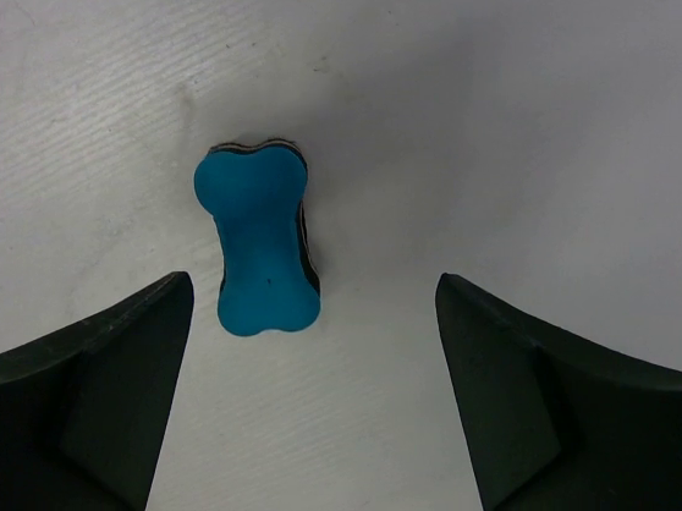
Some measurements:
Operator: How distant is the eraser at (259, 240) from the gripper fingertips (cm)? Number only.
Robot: 2.6
